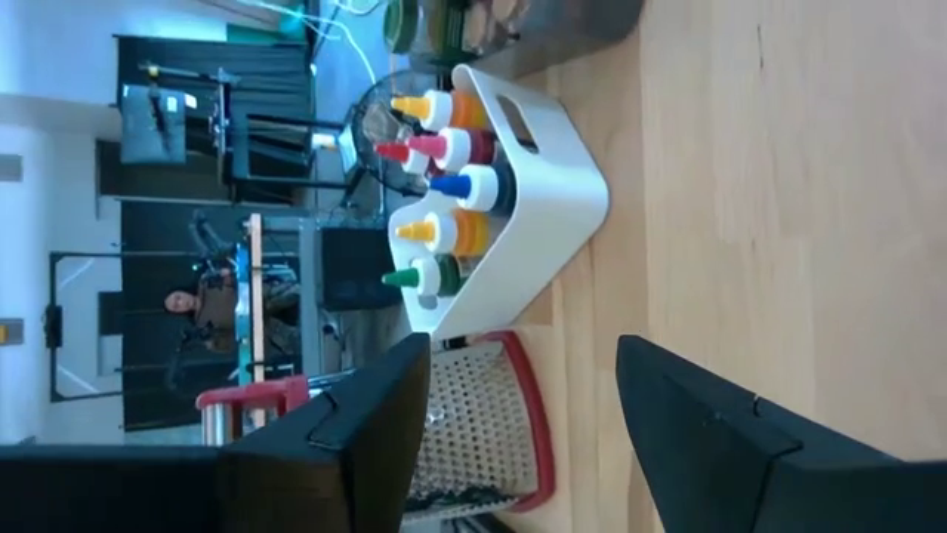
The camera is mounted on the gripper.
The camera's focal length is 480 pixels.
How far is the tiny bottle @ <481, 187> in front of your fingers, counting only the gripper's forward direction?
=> Still 18.6 cm.
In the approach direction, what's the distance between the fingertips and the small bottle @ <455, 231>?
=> I'd say 22.3 cm.
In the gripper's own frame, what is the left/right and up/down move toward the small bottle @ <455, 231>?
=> It's 2.7 cm to the left and 3.2 cm down.
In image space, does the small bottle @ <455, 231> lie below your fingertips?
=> No.
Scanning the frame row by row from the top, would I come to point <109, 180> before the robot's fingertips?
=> Yes.
